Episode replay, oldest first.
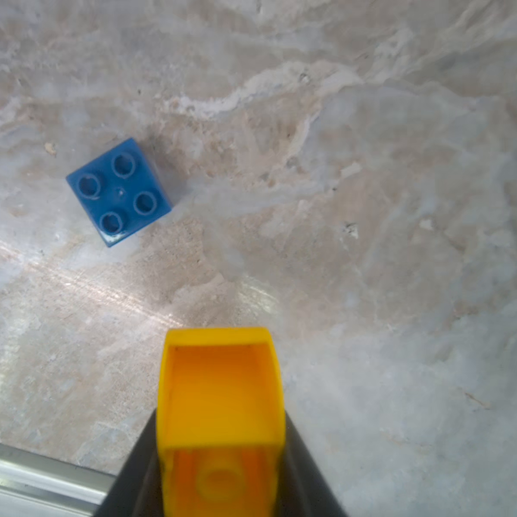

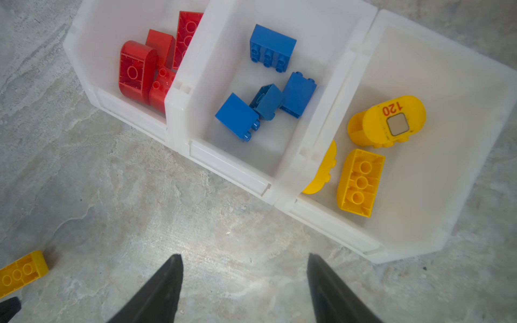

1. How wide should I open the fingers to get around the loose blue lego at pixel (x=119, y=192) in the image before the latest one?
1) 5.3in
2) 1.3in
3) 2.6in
2)
